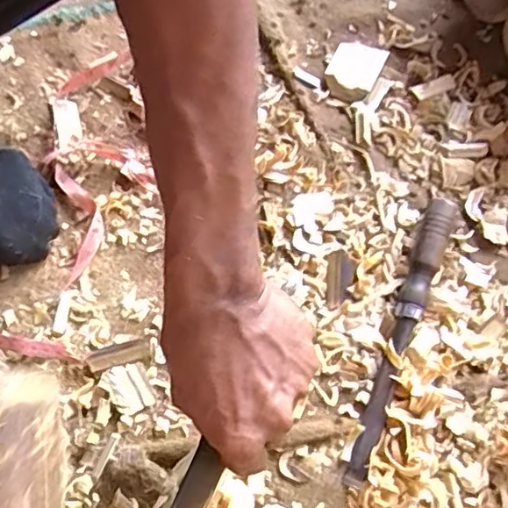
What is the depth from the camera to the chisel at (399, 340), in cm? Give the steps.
Edges: (447, 199), (346, 480)
Physical size across the view ≈ 23.9 cm
Size in the image = √((447 − 346)² + (480 − 199)²) = 299 px
Focal length ≈ 620 px
Distance from the camera = focal length × physical size ÷ size in the image = 620 × 23.9 ÷ 299 = 49.6 cm
